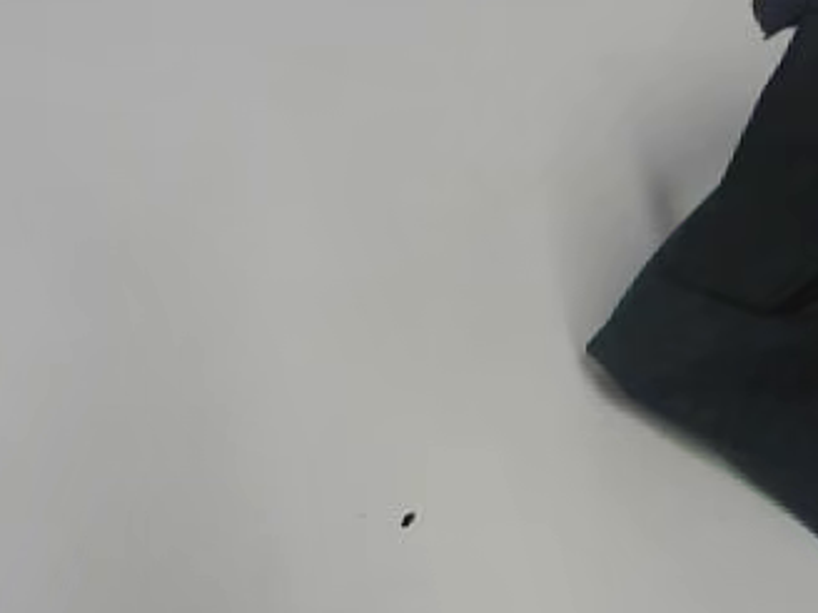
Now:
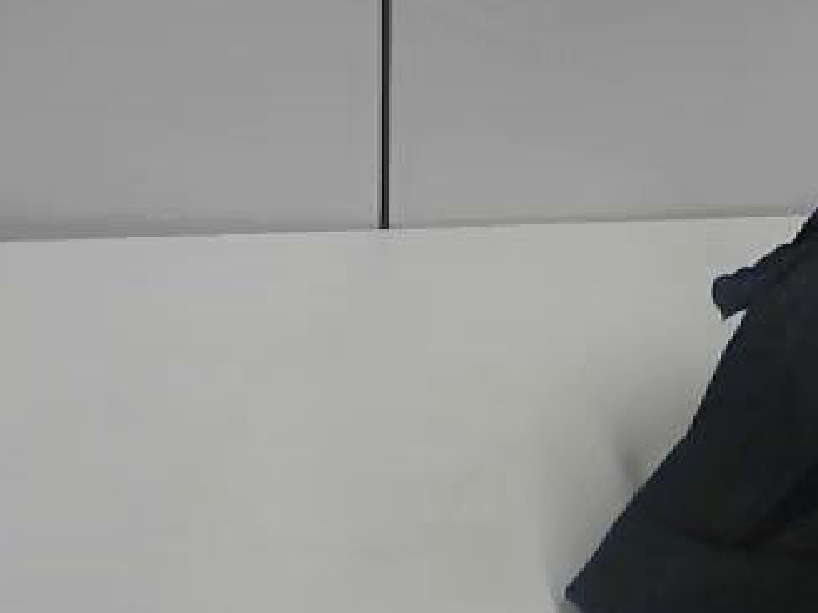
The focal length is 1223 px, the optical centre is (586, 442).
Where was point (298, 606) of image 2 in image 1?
[299, 364]
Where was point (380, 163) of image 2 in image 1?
out of view
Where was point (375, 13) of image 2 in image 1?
out of view
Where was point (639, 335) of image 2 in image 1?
[671, 37]
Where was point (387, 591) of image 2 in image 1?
[395, 347]
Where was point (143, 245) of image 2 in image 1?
out of view
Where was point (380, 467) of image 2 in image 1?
[382, 203]
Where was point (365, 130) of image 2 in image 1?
out of view
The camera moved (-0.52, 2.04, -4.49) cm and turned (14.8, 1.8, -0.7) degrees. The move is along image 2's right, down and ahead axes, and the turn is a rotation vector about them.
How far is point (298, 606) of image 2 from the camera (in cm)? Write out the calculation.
Match in image 1: (299, 364)
Lens distortion: small
Corrected for the turn = (299, 364) rotated by (-14.8, -1.8, 0.7) degrees = (252, 680)
Shift in y = 680 − 606 = 74 px
Pixels from centre = 680 − 442 = 238 px
Depth = (focal length × move down − pixels from centre × move ahead) ÷ shift = (1223 × 2.04 − 238 × (-4.49)) ÷ 74 = (2494.92 − (-1068.62)) ÷ 74 = 3563.54 ÷ 74 = 48.2 cm
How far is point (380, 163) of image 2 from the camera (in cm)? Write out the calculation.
Match in image 1: out of view, so can't triangulate
Depth ≈ 66.4 cm
